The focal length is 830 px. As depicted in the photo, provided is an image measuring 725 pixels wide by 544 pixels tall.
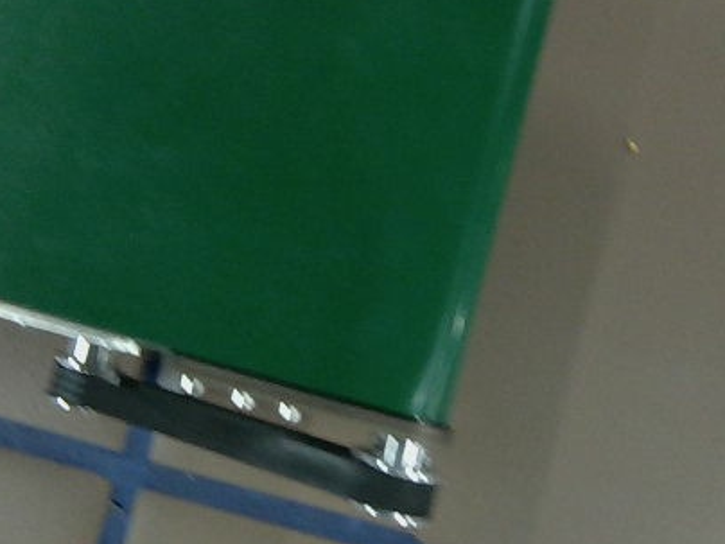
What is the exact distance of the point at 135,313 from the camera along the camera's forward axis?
0.800 ft

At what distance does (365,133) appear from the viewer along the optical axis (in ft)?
0.816

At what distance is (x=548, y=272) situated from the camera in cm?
31.5

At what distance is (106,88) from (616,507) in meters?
0.226

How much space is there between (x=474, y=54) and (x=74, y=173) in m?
0.124

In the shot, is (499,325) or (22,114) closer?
(22,114)

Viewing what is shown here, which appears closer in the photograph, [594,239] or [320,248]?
[320,248]

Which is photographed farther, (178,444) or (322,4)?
(178,444)

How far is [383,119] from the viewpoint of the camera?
24.9 cm

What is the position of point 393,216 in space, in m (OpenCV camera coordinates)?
(0.009, -0.017, 0.247)

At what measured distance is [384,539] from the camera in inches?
11.94

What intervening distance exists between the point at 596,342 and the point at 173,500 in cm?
16.8

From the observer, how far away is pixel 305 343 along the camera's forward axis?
0.800 feet

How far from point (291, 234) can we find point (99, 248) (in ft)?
0.184

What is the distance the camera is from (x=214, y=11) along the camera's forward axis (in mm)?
252

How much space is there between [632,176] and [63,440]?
236 millimetres

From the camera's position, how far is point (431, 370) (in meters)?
0.243

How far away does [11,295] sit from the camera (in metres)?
0.244

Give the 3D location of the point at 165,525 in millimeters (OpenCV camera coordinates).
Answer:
(-72, 92, 303)

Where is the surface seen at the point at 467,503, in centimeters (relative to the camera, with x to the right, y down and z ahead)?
(3.9, 8.6, 30.6)

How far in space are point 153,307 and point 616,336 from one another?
17.3 cm
